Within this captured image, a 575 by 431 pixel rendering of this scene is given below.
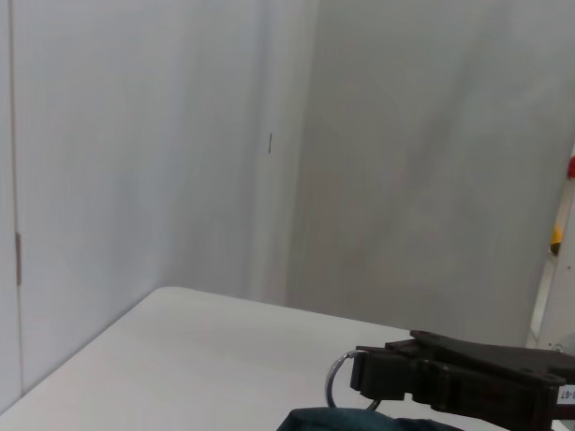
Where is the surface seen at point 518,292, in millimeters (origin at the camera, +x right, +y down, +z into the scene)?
(654, 218, 1640)

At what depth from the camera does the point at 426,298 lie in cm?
166.7

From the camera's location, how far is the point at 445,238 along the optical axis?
5.293 feet

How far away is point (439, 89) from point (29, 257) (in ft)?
4.135

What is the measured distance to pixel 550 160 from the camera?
5.043ft

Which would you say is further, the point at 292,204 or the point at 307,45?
the point at 292,204

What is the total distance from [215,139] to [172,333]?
328 millimetres

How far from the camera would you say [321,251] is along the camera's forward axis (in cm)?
165.5

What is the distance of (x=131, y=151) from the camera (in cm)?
60.1

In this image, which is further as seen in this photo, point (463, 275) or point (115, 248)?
point (463, 275)

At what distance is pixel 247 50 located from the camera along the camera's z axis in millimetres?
916

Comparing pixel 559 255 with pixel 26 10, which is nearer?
pixel 26 10

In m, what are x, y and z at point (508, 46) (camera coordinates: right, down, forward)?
(0.558, -0.430, 1.469)

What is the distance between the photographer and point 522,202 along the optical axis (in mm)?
1573

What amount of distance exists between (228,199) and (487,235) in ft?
3.000

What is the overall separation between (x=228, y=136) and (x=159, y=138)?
24.9 cm

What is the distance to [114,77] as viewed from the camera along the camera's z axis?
542 mm
